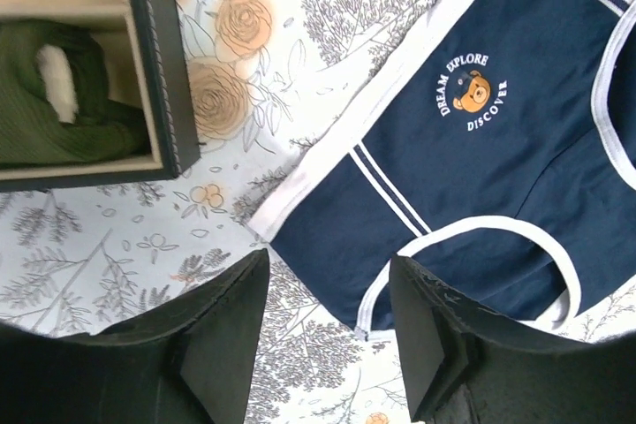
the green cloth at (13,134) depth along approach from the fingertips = 2.7 cm
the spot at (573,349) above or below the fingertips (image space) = below
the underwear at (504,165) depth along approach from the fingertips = 8.3 cm
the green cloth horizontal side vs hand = left
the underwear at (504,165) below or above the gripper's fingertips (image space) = above
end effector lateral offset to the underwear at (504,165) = right by 10.1 cm
